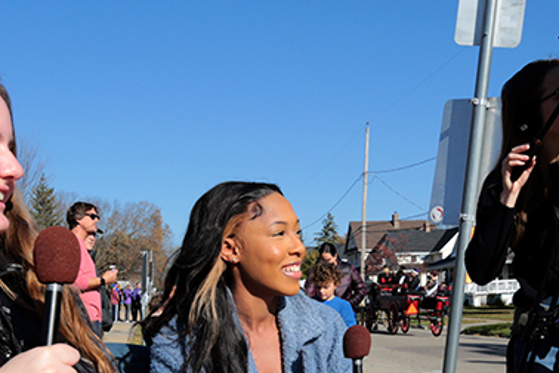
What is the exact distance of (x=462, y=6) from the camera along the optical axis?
4413mm

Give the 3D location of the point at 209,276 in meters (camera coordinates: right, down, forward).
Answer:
(-0.25, 0.32, 3.09)

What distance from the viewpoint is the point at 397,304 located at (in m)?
25.6

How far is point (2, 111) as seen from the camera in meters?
2.01

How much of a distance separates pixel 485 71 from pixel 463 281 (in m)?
1.06

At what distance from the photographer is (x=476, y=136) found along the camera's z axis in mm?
4073

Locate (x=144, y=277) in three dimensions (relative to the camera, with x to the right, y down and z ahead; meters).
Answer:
(-2.49, 1.69, 15.84)

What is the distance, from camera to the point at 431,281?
94.0 ft

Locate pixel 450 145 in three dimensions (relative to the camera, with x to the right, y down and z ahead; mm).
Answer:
(881, -202, 4500)

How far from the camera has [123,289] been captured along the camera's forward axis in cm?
4781

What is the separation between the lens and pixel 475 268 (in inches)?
125

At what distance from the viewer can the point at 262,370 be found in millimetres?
3117

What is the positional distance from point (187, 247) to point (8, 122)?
126 cm

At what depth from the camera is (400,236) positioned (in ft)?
240
